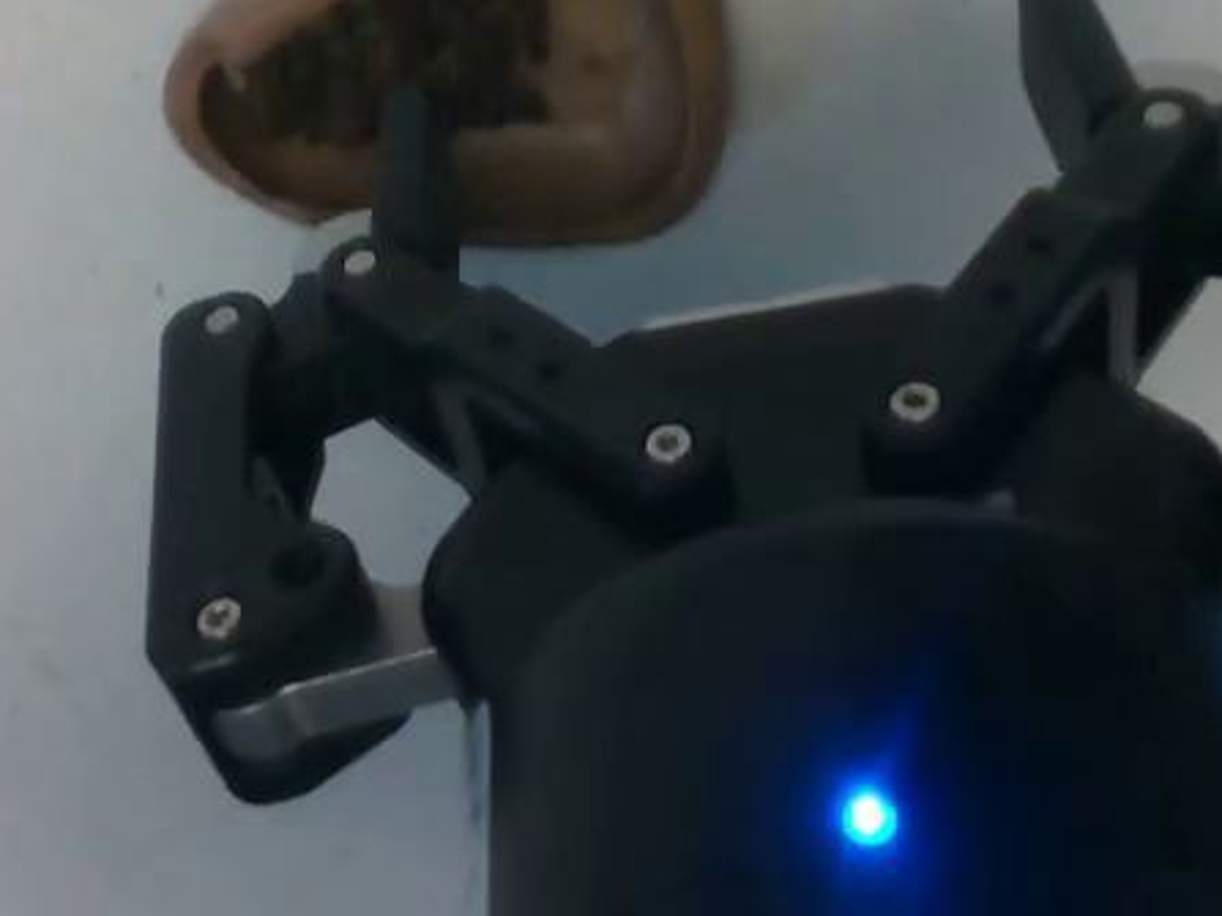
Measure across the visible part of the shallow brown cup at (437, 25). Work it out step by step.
Real span ≈ 9.2 cm
Edge pixels: (192, 25), (728, 25)
Span in the image = 728 - 192 = 536 px
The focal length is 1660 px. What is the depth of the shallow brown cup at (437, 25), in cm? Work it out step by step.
Depth = focal length · real span / span in the image = 1660 · 9.2 / 536 = 28.5 cm
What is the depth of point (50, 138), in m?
0.310
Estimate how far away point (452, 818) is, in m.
0.437
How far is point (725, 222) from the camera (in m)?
0.325
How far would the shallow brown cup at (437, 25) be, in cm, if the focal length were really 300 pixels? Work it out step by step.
Depth = focal length · real span / span in the image = 300 · 9.2 / 536 = 5.1 cm
